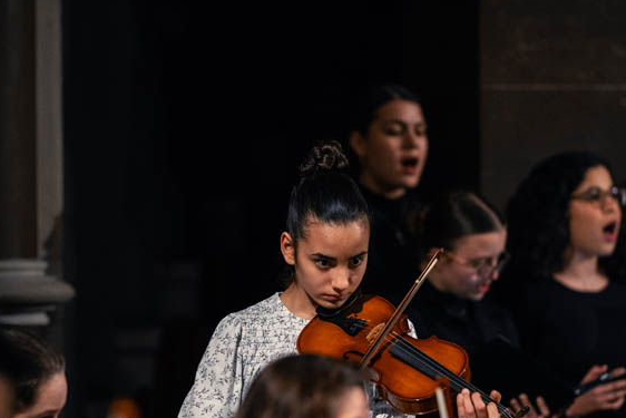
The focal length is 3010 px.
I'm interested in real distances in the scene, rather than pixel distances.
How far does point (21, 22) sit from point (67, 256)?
1.77 metres

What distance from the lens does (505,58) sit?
10936mm

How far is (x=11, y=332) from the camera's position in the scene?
6.67 m

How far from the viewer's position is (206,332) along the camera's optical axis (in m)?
11.6

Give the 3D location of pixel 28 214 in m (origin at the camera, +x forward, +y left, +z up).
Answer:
(8.97, 0.85, -0.02)

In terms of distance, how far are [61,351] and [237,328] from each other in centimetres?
235

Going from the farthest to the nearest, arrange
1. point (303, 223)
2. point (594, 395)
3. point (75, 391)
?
point (75, 391)
point (594, 395)
point (303, 223)

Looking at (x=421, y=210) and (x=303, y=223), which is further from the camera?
(x=421, y=210)

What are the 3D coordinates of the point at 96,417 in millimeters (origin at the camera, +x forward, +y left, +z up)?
(11064, 797, -767)

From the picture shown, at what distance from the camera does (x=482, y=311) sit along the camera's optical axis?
8.83 m

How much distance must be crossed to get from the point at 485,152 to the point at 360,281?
402 cm

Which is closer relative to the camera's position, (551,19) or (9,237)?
(9,237)

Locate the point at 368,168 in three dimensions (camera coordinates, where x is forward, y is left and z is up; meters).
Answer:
(9.50, -0.17, 0.13)

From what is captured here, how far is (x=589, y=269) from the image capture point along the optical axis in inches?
373

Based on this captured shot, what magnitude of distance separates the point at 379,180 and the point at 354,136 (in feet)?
0.85

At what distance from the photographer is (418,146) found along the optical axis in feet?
31.1

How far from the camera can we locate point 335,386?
16.5 feet

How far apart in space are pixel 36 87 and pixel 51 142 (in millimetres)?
356

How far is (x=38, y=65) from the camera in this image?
30.4 feet

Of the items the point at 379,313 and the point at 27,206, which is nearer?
the point at 379,313

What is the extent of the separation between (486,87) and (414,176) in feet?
4.58

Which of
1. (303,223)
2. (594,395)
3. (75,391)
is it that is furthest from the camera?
(75,391)

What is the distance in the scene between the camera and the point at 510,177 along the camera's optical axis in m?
10.8
